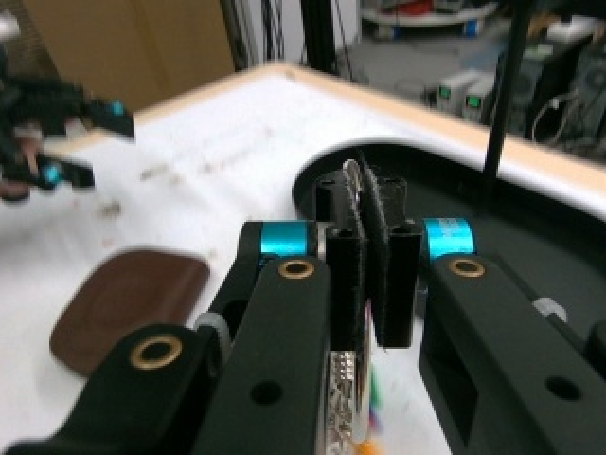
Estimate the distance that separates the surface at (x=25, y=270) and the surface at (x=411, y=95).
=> ~197.0 cm
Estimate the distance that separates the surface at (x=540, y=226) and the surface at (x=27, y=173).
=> ~40.3 cm
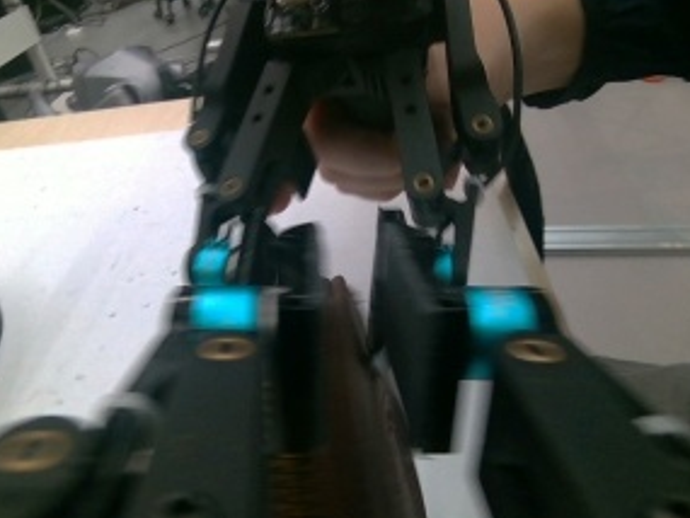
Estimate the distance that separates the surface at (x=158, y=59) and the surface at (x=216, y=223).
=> ~196.9 cm
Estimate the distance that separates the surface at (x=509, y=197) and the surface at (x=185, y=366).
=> ~29.4 cm
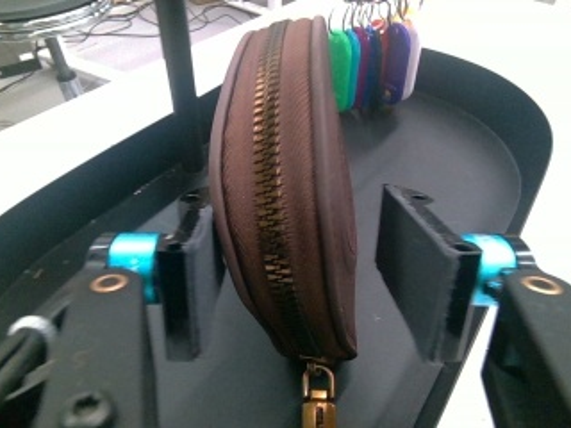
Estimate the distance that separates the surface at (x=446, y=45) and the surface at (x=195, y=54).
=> ~20.6 cm
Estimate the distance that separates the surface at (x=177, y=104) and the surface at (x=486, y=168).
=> ~16.0 cm
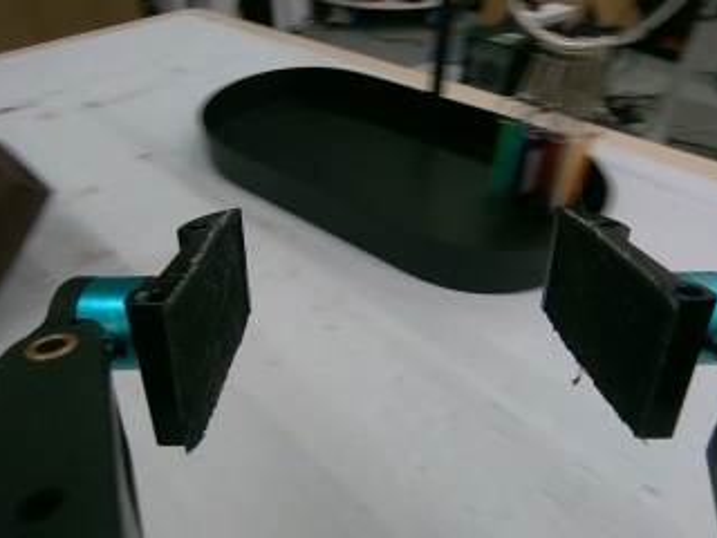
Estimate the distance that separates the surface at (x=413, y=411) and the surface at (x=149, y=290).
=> ~15.3 cm
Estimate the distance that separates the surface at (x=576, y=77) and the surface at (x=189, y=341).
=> ~24.8 cm
